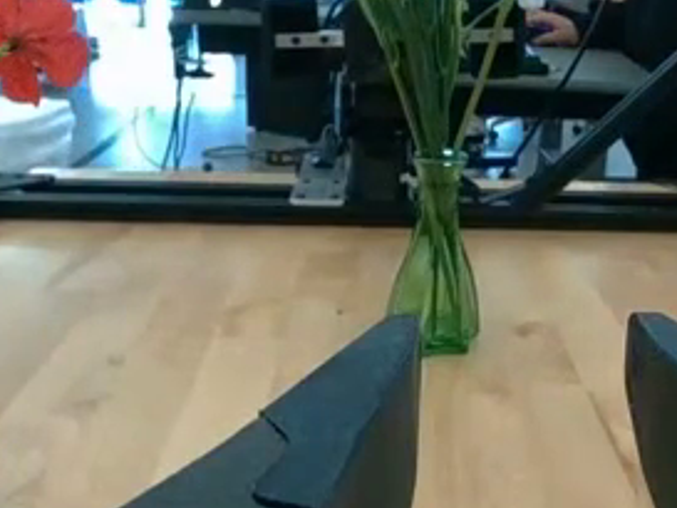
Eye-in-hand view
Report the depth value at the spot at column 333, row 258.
That's 67.9 cm.
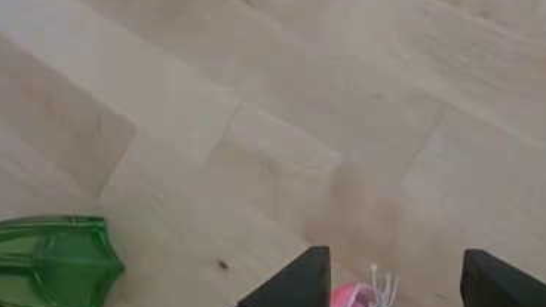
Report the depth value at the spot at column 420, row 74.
That's 24.1 cm.
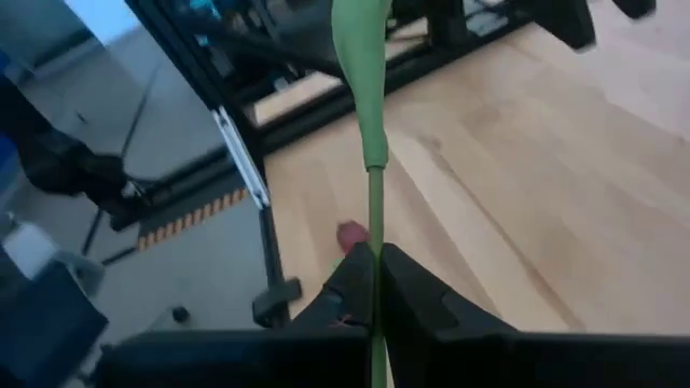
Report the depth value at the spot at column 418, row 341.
That's 6.5 cm.
